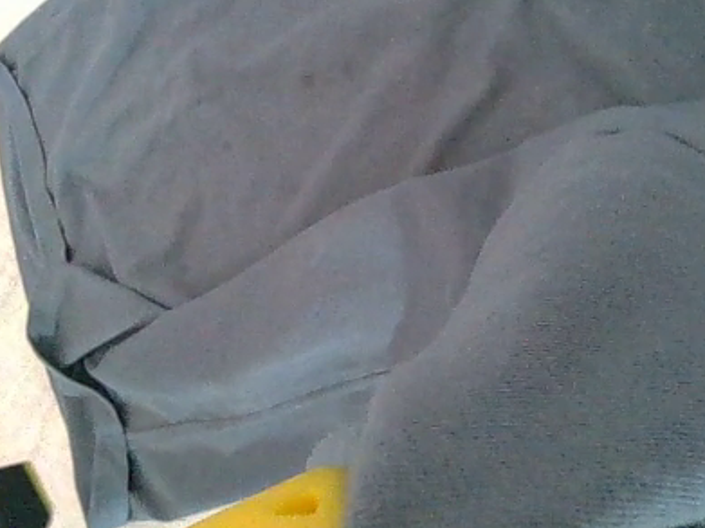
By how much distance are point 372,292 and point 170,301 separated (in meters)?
0.163

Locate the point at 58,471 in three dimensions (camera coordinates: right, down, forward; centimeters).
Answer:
(-22.7, 16.0, 54.9)

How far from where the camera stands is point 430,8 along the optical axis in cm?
35.0

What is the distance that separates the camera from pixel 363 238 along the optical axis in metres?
0.342

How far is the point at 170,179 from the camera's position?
0.464 meters

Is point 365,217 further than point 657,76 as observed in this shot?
Yes

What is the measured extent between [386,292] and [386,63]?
12.1cm

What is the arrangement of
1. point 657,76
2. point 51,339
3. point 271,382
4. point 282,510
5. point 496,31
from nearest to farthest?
point 282,510
point 657,76
point 496,31
point 271,382
point 51,339

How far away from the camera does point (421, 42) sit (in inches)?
13.91

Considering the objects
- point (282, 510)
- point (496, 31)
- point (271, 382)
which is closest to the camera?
point (282, 510)

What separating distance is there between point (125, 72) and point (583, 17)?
1.047 feet

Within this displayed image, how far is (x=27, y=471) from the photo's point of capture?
0.384 meters

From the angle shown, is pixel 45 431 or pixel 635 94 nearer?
pixel 635 94

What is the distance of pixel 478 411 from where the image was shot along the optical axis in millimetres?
82

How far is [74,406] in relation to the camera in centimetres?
49.3

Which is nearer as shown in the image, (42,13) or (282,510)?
(282,510)

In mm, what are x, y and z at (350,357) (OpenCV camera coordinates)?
(-1, 47, 359)

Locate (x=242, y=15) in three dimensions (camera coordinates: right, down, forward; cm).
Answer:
(-6.7, -15.1, 42.3)

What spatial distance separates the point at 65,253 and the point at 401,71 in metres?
0.313

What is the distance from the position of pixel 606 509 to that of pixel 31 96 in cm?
58.3

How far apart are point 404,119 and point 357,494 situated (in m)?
0.300

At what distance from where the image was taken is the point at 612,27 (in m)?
0.300

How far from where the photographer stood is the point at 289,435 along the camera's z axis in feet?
1.319
